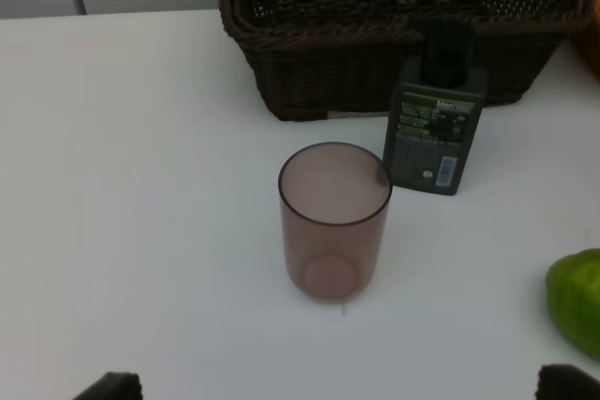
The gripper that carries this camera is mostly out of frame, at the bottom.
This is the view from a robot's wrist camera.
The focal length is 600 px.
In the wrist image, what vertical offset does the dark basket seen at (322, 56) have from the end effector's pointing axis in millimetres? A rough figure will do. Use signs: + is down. -25
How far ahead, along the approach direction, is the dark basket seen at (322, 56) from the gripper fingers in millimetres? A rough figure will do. 381
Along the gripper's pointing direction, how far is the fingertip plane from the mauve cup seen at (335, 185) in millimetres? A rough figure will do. 270
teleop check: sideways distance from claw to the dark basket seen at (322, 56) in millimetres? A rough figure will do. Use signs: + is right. -1
